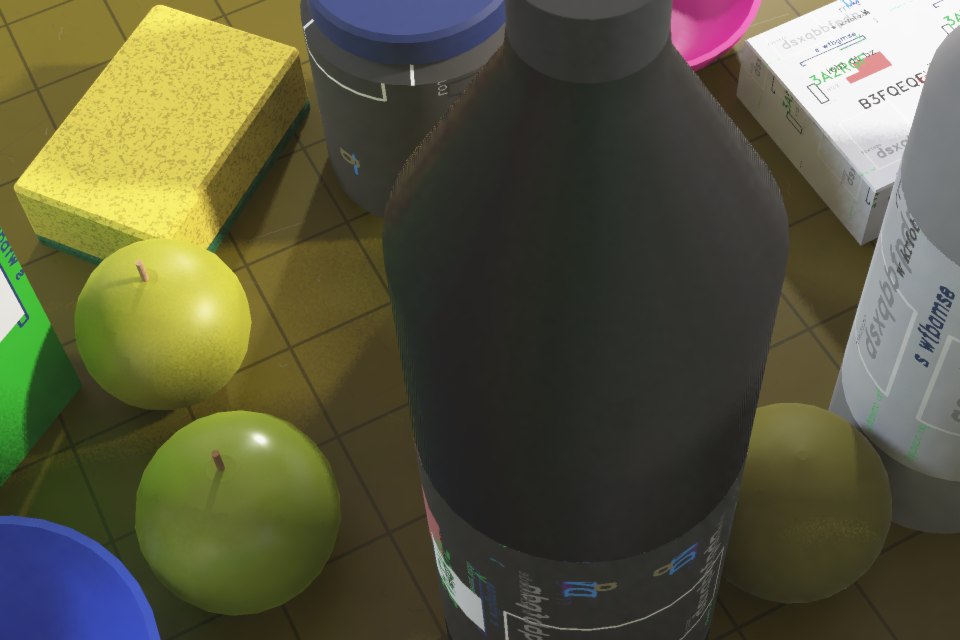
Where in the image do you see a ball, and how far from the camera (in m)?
(806,506), 0.476 m

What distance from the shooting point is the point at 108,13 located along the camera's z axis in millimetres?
697

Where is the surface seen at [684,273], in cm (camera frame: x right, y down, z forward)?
(4.0, -0.9, 29.6)

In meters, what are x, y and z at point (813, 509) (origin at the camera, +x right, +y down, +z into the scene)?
(0.105, 0.059, 0.476)

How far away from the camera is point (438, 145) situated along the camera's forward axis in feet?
1.01

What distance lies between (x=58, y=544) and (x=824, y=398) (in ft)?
0.92

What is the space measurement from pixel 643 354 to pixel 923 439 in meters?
0.22

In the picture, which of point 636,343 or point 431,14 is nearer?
point 636,343

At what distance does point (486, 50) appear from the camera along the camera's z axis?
548mm

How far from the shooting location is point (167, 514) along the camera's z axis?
49.0 centimetres

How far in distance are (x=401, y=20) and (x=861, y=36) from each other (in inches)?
8.00

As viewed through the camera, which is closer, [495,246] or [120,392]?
[495,246]

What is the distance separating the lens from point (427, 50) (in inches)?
21.05

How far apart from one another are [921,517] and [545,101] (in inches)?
12.25

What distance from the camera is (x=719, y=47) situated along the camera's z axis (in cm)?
63.0

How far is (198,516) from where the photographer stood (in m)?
0.49

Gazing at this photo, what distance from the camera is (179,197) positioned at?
58.8 cm

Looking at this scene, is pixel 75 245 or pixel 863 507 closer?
pixel 863 507
